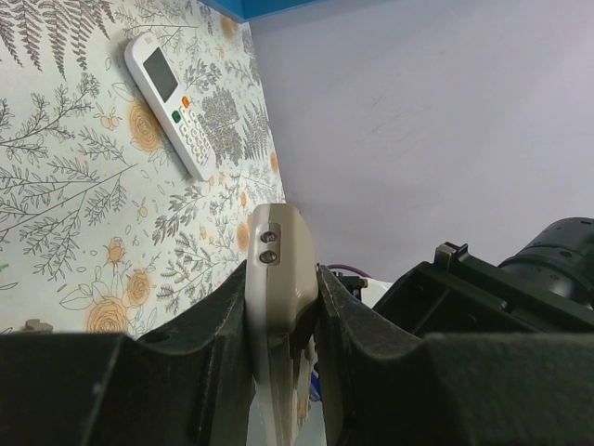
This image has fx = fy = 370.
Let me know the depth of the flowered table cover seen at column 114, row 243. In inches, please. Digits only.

10.8

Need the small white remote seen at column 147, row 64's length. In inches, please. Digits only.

5.6

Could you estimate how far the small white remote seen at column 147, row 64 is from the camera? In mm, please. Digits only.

302

